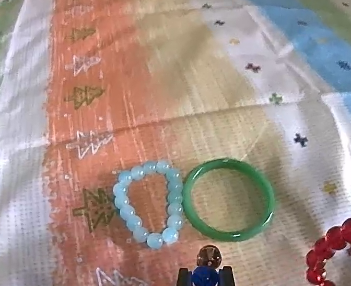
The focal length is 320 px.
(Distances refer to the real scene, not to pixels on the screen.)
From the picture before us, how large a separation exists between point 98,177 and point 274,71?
0.23m

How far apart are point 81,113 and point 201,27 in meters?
0.21

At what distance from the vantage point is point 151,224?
22.8 cm

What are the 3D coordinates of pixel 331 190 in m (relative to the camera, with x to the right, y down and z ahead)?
(0.134, 0.037, 0.252)

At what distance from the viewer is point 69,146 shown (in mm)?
275

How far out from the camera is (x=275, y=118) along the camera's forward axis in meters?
0.30

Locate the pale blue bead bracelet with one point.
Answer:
(149, 203)

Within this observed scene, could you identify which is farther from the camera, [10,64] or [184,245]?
[10,64]

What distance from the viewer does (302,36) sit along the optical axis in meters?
0.43

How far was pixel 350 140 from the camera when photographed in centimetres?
29.3

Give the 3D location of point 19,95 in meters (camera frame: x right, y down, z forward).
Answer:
(-0.171, -0.058, 0.323)

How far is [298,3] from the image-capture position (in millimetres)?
527

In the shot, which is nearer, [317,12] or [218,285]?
[218,285]

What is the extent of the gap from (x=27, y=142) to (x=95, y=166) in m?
0.08

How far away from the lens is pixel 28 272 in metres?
0.20

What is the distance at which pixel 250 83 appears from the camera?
0.34m

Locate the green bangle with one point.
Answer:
(230,201)

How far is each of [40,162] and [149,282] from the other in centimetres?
14.2

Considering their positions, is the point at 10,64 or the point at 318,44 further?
the point at 318,44
